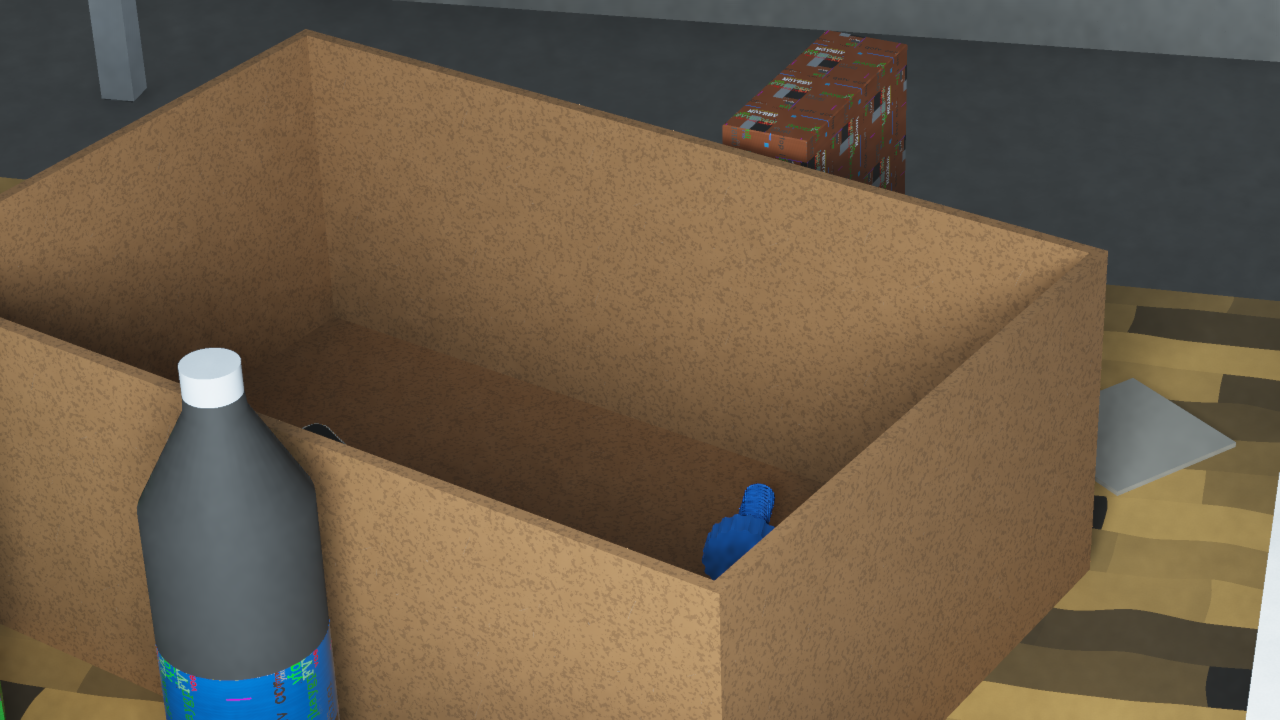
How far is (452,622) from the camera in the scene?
1496mm

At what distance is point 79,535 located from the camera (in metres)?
1.658

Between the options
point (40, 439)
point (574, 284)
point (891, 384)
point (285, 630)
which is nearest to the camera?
point (285, 630)

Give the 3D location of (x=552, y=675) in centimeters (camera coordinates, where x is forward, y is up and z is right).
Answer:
(146.8, -16.0, -4.4)

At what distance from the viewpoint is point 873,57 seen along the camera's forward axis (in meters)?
1.883

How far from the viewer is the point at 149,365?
6.238ft

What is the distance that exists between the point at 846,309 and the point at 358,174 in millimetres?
389

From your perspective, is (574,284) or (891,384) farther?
(574,284)

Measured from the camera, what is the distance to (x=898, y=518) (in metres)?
1.513

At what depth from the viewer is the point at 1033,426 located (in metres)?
1.629

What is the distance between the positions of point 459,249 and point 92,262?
0.835 ft

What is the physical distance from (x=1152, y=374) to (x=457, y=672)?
2.114 feet

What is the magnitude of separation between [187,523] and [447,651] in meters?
0.179

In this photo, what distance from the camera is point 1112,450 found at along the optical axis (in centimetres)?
186.9

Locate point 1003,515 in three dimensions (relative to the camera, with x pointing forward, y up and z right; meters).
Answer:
(1.628, -0.087, 0.204)

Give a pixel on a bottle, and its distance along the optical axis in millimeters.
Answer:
(234,561), 1397 millimeters

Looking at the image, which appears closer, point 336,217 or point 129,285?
point 129,285

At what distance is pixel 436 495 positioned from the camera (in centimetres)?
145.9
